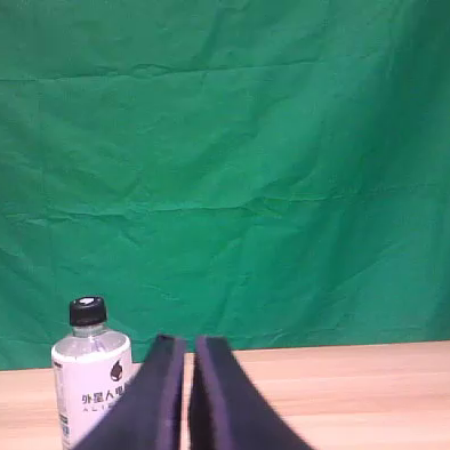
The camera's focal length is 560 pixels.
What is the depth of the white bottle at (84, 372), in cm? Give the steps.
Physical span ≈ 6.3 cm
Endpoints: (54, 376), (132, 366)
Span in the image = sqrt((132 - 54)^2 + (376 - 366)^2) = 79 px
Depth = focal length * physical span / span in the image = 560 * 6.3 / 79 = 44.7 cm
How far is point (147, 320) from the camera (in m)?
1.151
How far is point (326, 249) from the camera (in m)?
1.086
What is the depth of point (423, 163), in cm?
103.0
